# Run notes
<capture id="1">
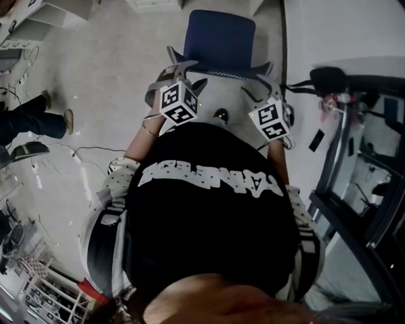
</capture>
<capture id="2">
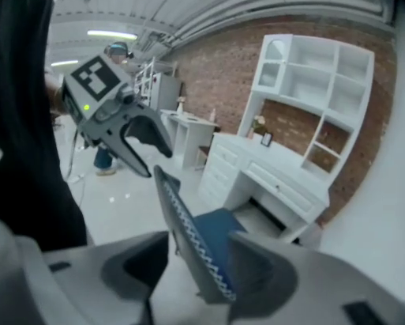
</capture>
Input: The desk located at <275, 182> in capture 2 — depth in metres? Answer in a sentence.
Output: It's 0.703 m away.
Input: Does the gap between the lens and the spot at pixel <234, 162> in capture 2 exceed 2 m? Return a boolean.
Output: False
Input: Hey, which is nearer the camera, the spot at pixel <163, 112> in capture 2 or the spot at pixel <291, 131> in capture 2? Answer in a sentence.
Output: The spot at pixel <291, 131> in capture 2 is the nearer one.
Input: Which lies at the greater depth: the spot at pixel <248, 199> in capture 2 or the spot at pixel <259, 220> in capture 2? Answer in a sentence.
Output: That would be the spot at pixel <248, 199> in capture 2.
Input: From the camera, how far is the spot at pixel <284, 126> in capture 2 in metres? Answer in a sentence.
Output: It's 1.169 m away.
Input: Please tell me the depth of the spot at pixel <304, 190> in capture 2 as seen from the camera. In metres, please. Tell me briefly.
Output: About 0.556 m from the camera.
